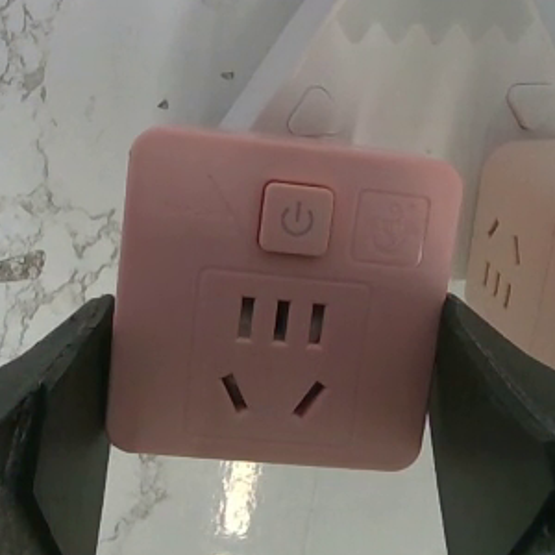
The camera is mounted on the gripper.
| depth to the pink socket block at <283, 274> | 13 cm |
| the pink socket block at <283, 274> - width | 6 cm |
